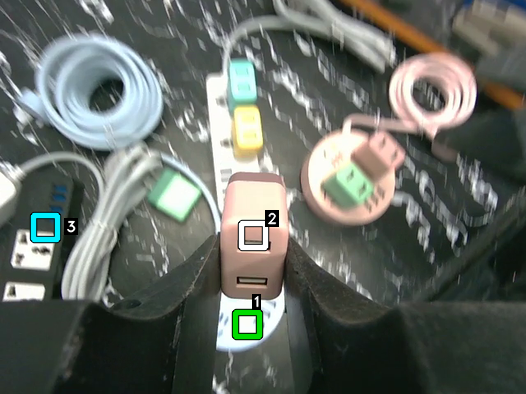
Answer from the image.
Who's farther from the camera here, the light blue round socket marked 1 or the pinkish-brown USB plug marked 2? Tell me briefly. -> Farther: the light blue round socket
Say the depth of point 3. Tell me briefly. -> Roughly 309 mm from the viewpoint.
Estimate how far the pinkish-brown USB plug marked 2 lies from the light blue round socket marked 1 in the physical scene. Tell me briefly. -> Somewhere around 236 mm.
